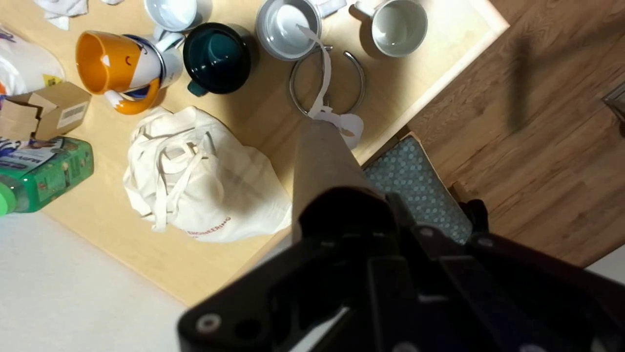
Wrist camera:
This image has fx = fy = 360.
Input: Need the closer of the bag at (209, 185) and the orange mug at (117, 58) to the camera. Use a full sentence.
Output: For the bag at (209, 185) versus the orange mug at (117, 58), closer to the camera is the orange mug.
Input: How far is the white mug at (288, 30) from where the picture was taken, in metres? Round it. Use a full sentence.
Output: Looking through the camera, the white mug at (288, 30) is about 0.55 metres away.
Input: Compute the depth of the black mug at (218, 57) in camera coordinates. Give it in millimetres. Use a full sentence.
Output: The range from the camera to the black mug at (218, 57) is 615 millimetres.
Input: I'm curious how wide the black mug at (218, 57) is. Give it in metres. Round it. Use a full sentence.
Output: The breadth of the black mug at (218, 57) is about 0.10 metres.
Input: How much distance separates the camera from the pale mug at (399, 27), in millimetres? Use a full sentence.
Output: Along the camera's viewing axis, the pale mug at (399, 27) is 538 millimetres out.
